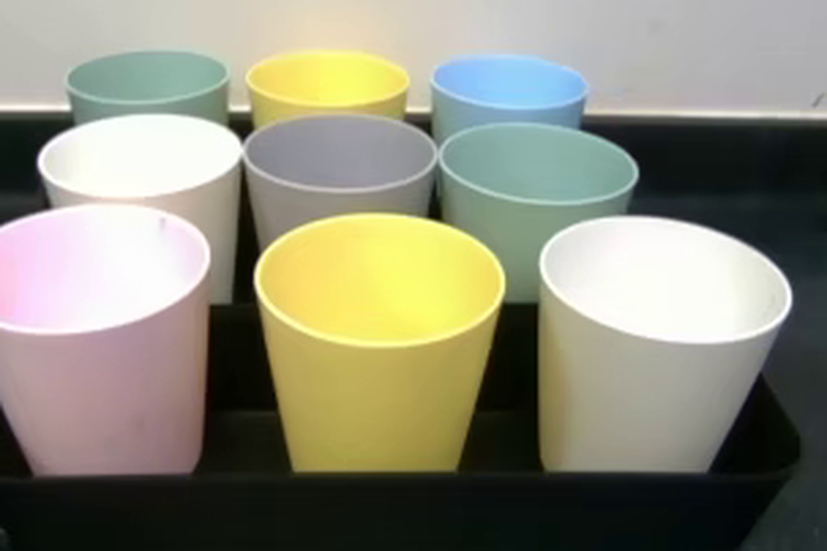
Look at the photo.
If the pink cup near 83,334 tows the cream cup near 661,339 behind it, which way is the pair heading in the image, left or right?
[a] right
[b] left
b
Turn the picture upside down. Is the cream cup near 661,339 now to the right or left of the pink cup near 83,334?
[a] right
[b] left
b
